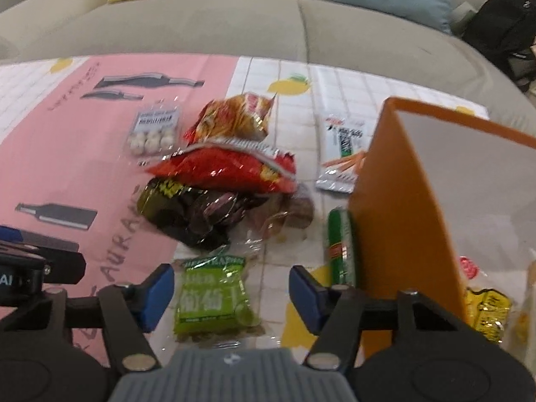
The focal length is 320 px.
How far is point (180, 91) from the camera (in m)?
0.423
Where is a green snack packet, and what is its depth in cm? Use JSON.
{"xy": [214, 298], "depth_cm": 17.8}
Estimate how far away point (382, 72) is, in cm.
51.8
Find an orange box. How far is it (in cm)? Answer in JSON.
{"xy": [396, 207], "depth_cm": 17.4}
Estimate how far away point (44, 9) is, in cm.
76.7
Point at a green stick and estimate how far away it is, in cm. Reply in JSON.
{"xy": [340, 247], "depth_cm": 22.6}
